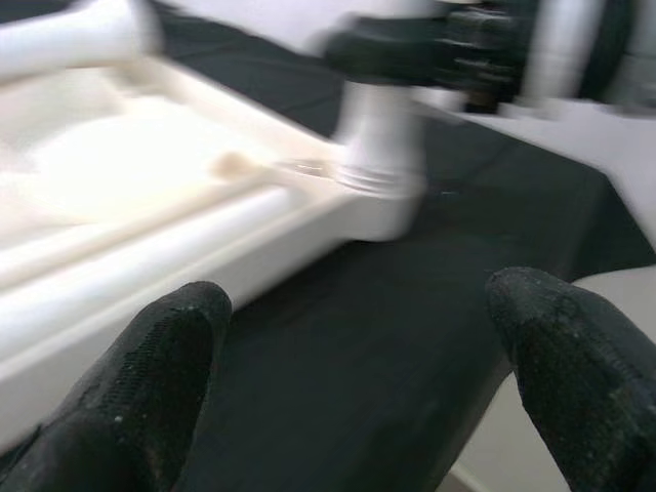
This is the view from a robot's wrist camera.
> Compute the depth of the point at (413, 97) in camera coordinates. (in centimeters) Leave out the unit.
23.5
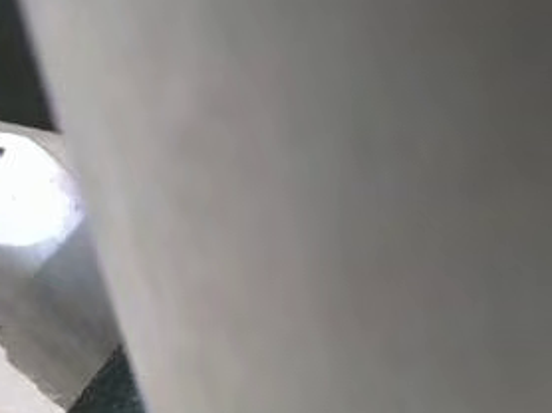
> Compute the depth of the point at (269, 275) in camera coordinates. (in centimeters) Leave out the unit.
5.1
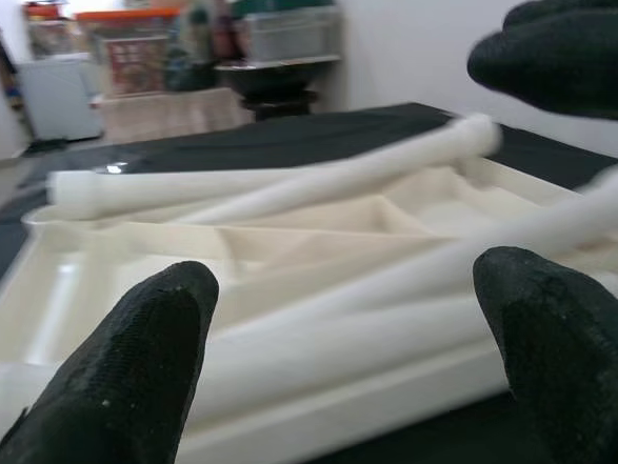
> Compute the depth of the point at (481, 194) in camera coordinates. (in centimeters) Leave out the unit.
45.7
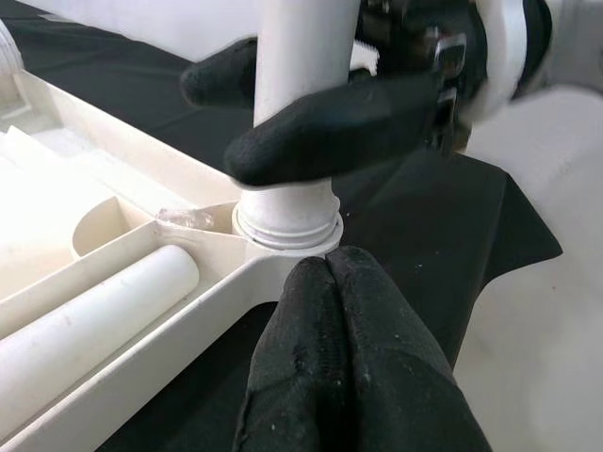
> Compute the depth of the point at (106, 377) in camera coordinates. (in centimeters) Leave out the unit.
12.9
